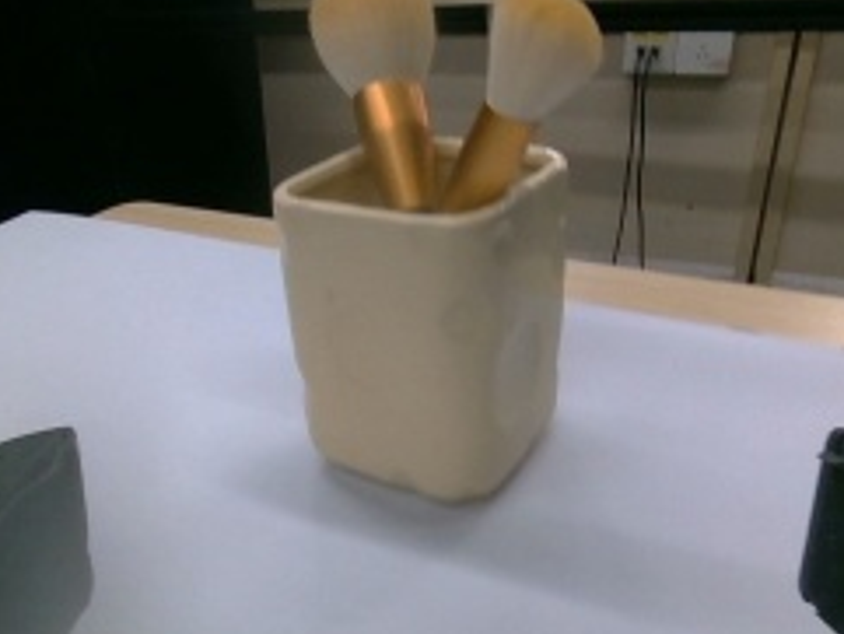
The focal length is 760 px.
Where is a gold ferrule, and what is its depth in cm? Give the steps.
Position in the image: (393, 117)
Edge pixels: (365, 152), (431, 140)
Size in pixels = √((431 - 365)² + (152 - 140)²) = 67 px
Actual size ≈ 2.4 cm
Depth = focal length · actual size / size in pixels = 760 · 2.4 / 67 = 27.2 cm
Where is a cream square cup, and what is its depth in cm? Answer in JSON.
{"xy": [422, 292], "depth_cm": 22.6}
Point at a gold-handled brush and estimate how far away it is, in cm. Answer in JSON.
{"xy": [372, 22], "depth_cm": 25.9}
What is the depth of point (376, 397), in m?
0.259
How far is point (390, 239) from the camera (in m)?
0.223
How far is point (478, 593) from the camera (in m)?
0.239
